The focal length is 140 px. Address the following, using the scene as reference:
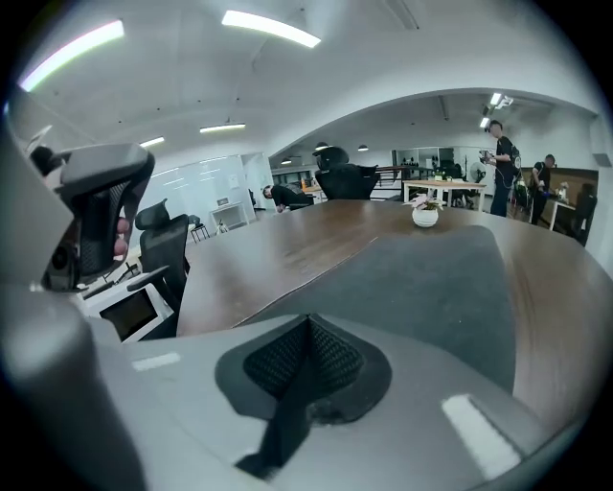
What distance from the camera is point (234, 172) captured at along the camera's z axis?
14.006 feet

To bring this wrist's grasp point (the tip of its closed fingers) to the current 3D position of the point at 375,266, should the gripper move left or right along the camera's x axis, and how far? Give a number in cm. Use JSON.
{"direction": "right", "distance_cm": 10.9}

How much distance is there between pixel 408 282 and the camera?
6.25 inches

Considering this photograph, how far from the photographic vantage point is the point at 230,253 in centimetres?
36.3

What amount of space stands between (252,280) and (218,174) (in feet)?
17.20

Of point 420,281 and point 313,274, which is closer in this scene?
point 420,281

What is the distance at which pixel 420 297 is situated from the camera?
132 millimetres

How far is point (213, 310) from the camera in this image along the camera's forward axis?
173mm

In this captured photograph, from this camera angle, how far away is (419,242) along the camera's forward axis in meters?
0.24

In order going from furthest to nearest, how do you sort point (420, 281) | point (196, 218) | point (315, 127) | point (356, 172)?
point (196, 218) > point (315, 127) > point (356, 172) > point (420, 281)

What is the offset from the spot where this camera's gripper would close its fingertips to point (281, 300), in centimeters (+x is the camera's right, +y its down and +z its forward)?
(-2.9, 2.4, 7.2)

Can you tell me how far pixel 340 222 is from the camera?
43.6 cm

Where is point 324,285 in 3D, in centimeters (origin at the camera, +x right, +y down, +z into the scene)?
(2.1, 6.0, 19.1)

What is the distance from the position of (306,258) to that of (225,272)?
0.17 meters

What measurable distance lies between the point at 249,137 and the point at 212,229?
11.073ft

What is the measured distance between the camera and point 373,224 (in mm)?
374

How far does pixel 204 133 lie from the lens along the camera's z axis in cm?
323.2

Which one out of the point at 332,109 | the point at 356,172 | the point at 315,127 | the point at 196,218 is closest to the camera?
the point at 356,172

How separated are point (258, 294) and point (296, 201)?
65.59 inches

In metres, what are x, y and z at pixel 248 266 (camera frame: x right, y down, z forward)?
(-0.125, 0.050, 0.282)

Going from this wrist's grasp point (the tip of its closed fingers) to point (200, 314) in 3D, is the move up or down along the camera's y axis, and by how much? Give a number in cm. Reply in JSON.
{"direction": "down", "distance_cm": 5.1}

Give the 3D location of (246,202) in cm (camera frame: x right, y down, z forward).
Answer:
(-222.5, -139.6, 480.2)

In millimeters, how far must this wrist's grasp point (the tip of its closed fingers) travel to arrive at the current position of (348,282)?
100

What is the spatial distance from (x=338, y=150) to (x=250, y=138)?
485.8cm

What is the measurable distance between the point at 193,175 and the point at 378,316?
5.49 metres

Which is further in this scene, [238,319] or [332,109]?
[332,109]

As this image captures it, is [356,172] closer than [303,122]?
Yes
